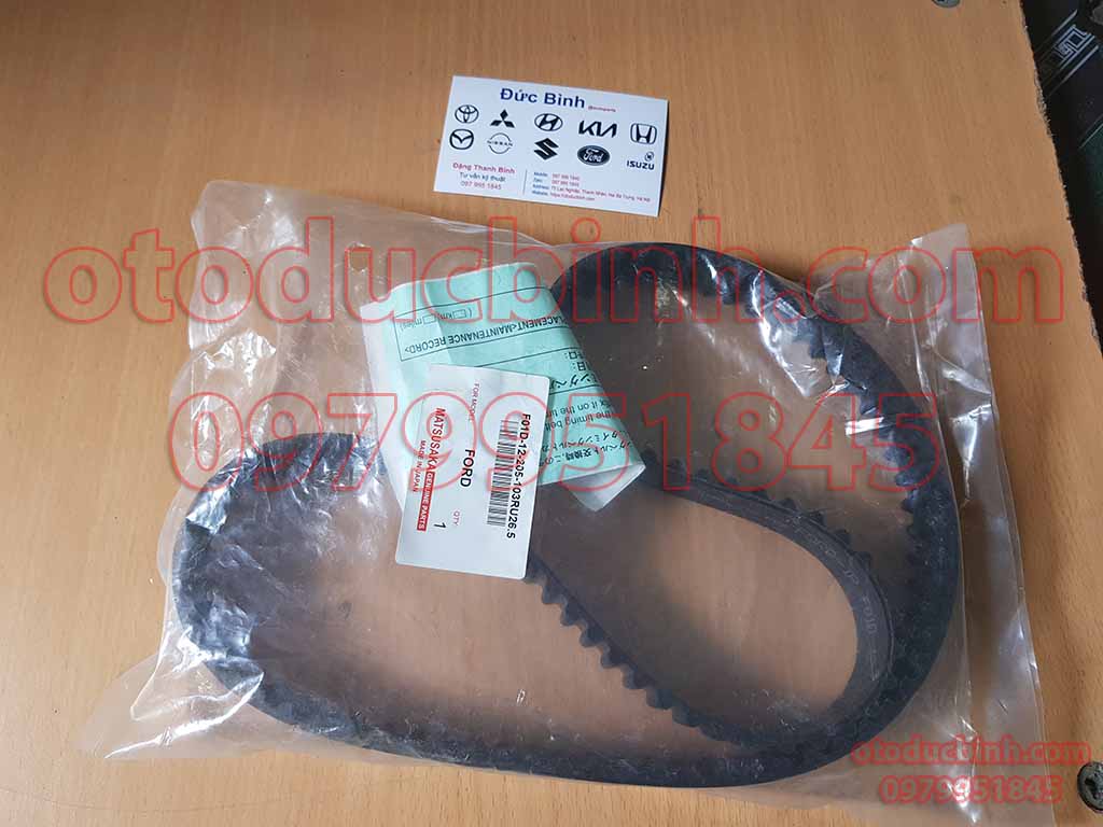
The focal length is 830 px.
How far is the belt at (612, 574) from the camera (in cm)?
28.3
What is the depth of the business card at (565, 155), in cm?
33.7
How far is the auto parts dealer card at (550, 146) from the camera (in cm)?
33.7
